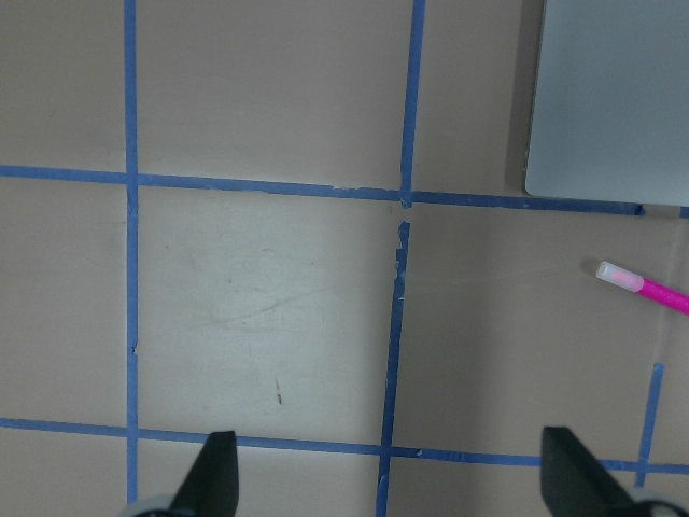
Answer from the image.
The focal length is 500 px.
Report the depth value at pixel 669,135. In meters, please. 0.415 meters
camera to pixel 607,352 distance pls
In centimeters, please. 45.3 centimeters
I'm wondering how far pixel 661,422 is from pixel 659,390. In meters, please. 0.032 meters
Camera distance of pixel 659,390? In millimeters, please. 457 millimeters
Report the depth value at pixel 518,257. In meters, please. 0.442 meters
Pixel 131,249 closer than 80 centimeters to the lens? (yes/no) yes
